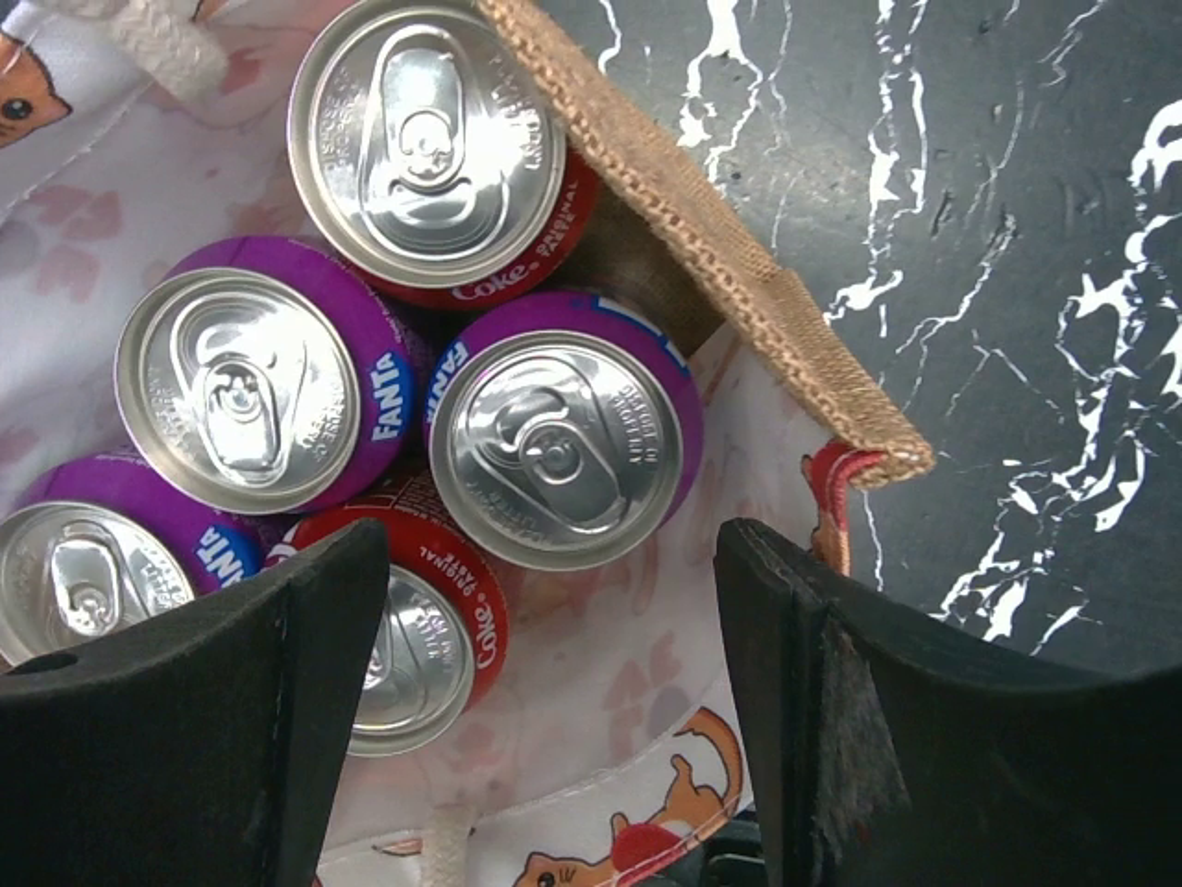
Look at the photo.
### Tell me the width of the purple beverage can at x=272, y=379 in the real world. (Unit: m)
0.059 m

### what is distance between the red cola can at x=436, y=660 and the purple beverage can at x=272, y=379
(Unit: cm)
7.3 cm

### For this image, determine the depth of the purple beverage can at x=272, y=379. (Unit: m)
0.152 m

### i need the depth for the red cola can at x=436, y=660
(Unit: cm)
16.9 cm

